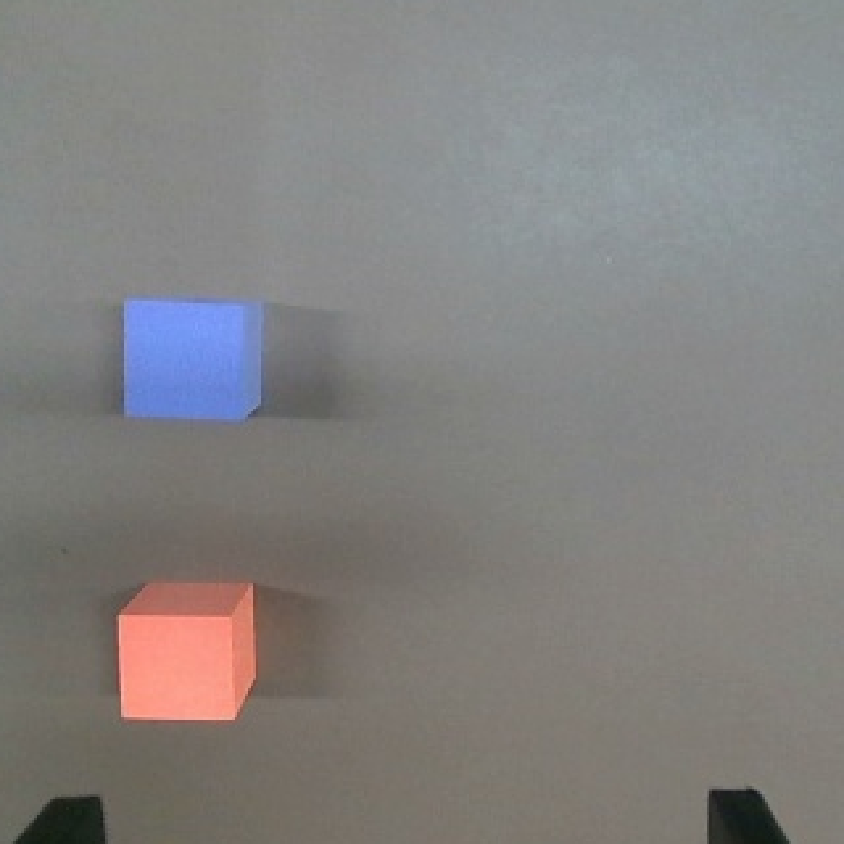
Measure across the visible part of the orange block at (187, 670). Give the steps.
Real span ~ 7.5 cm
Edges: (187, 584), (187, 718)
Span in the image = 718 - 584 = 134 px
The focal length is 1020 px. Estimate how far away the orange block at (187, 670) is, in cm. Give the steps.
Distance from the camera = focal length * real span / span in the image = 1020 * 7.5 / 134 = 57.1 cm
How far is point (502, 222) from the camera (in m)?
0.566
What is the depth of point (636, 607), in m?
0.608
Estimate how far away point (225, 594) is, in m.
0.584
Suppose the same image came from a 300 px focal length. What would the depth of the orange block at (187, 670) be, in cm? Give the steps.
Distance from the camera = focal length * real span / span in the image = 300 * 7.5 / 134 = 16.8 cm
